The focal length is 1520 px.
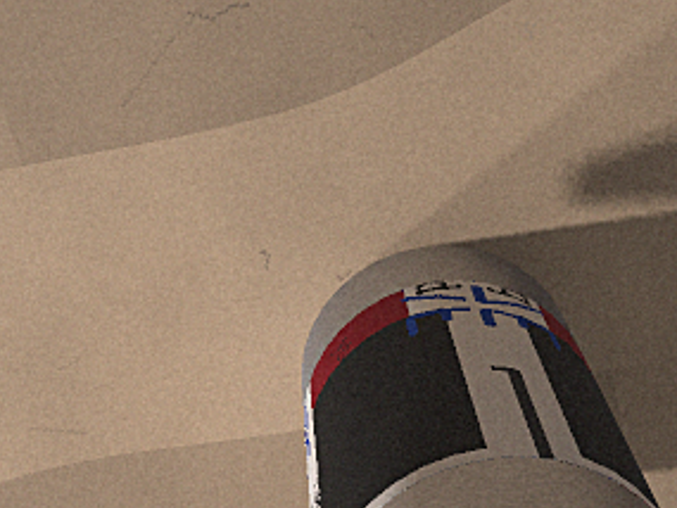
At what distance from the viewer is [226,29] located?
219 millimetres

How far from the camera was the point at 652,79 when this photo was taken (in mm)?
225

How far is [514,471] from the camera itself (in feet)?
0.540

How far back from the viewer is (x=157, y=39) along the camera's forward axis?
0.718 feet

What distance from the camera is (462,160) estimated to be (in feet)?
0.746
